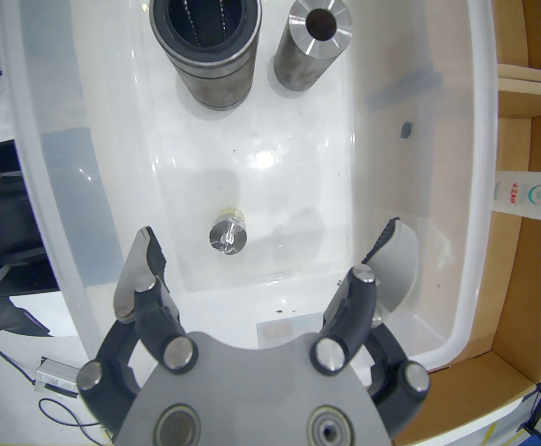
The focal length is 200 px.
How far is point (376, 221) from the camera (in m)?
0.165
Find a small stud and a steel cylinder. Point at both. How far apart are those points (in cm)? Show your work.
Small stud: pixel (226, 237), depth ≈ 13.3 cm
Steel cylinder: pixel (311, 45), depth ≈ 10.9 cm
Offset across the image ≈ 12.2 cm
Depth offset = 13.3 - 10.9 = 2.4 cm
Total distance = √(offset across the image² + depth offset²) = √(12.2² + 2.4²) = 12.4 cm
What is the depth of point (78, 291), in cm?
8.1
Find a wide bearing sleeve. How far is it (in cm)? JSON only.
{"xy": [206, 50], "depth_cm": 9.0}
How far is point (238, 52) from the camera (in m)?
0.092
